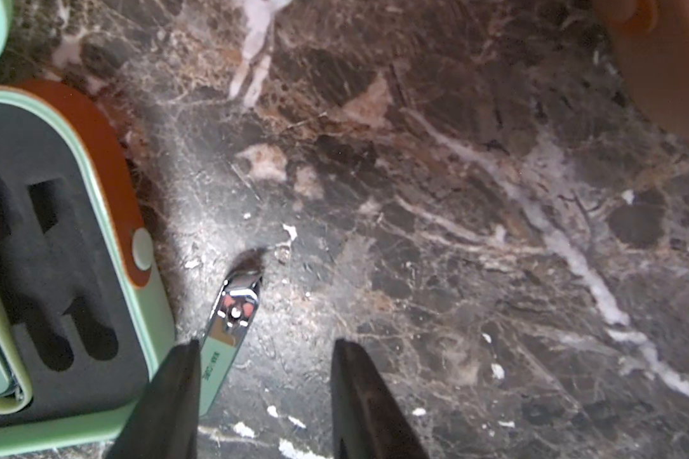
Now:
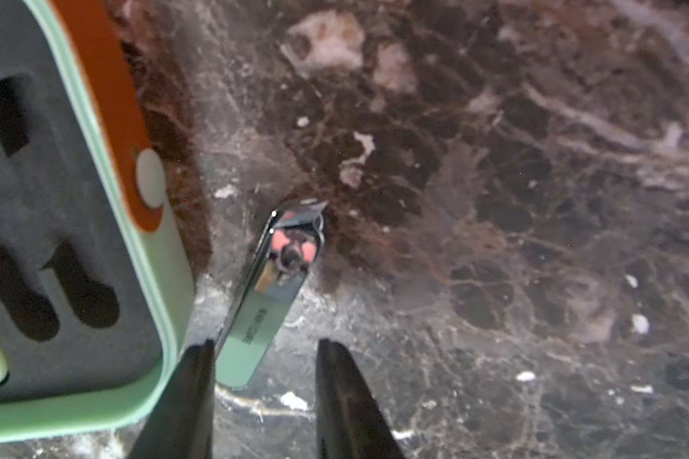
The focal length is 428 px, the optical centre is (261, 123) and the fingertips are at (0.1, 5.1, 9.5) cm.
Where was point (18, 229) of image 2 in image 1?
[46, 285]
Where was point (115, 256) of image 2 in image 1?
[116, 305]
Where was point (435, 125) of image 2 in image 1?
[338, 221]
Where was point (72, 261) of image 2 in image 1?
[84, 309]
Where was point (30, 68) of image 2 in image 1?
[62, 175]
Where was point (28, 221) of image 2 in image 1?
[53, 279]
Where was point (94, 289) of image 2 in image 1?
[100, 330]
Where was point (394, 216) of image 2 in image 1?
[313, 285]
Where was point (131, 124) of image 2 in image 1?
[129, 211]
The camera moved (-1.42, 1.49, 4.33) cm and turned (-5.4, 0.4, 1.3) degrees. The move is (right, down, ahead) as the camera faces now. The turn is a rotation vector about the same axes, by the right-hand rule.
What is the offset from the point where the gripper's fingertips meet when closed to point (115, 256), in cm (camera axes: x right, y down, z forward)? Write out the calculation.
Same point in image 1: (116, 305)
Lens distortion: small, but non-square pixels can throw off triangulation
Depth by eye ≈ 9.5 cm
Right of the camera ≈ -3.2 cm
Down from the camera ≈ 2.7 cm
From the fingertips = (right, down, depth) - fingertips = (-3.2, 2.7, 9.5) - (0.1, 5.1, 9.5) = (-3.3, -2.4, 0.0) cm
Between the fingers? no
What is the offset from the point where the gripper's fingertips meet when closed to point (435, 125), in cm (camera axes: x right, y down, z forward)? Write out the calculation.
Same point in image 1: (338, 221)
Lens distortion: small
With the camera's turn undone = (338, 221) rotated by (5.4, -0.4, -1.3) degrees = (335, 178)
Shift in x = 335 - 435 = -100 px
Pixels from centre = 335 - 261 = 74 px
Depth = (focal length · move right - pixels from centre · move ahead) / shift = (428 · (-1.42) - 74 · 4.33) / (-100) = (-607.76 - 320.42) / (-100) = -928.18 / (-100) = 9.3 cm
Right of the camera = (x - centre x) · depth / focal length = (435 - 261) · 9.3 / 428 = 3.8 cm
Down from the camera = (y - centre y) · depth / focal length = (125 - 123) · 9.3 / 428 = 0.0 cm
From the fingertips = (right, down, depth) - fingertips = (3.8, 0.0, 9.3) - (0.1, 5.1, 9.5) = (3.7, -5.1, -0.2) cm
Between the fingers? no
